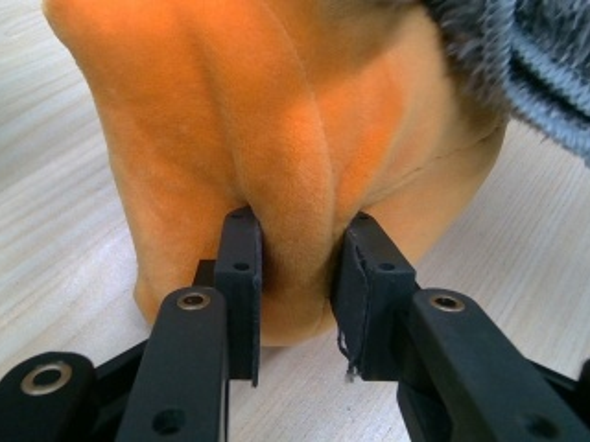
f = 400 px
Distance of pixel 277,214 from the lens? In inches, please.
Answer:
Somewhere near 3.5 inches.
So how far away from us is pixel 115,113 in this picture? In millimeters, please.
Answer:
87 millimeters.
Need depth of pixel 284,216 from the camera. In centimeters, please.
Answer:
8.8 centimeters from the camera.
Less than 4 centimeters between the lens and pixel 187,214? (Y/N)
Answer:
N
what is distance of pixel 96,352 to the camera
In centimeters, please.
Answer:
Pixel 96,352 sits about 13.3 centimeters away.
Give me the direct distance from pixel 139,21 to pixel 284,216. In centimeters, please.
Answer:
Looks like 4.8 centimeters.
